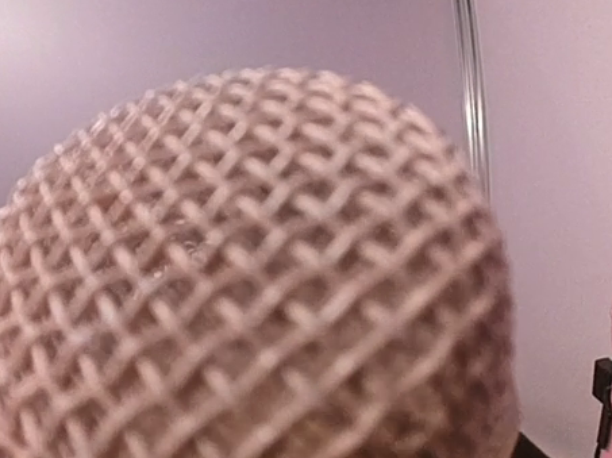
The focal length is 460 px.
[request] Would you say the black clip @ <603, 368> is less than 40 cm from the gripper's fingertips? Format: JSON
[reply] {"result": true}
